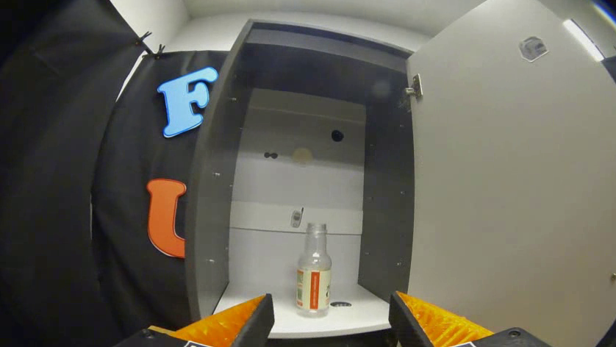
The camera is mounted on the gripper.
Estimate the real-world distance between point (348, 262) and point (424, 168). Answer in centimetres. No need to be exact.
37
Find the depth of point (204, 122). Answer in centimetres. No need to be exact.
31
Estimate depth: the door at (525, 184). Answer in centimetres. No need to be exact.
17
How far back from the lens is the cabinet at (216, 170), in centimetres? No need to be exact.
39
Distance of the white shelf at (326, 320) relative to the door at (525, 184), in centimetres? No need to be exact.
38
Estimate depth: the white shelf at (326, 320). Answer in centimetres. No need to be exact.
33
